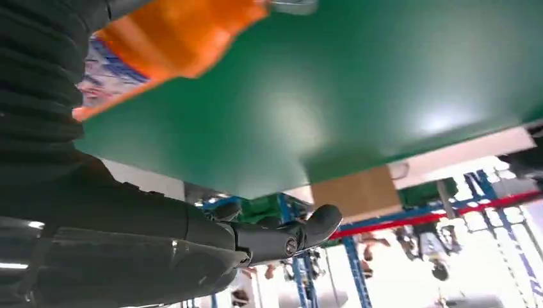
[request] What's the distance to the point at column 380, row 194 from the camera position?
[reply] Somewhere near 27.2 inches.
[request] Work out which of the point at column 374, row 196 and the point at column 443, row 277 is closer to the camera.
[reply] the point at column 374, row 196
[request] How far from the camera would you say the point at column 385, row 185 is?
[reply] I'd estimate 27.3 inches.
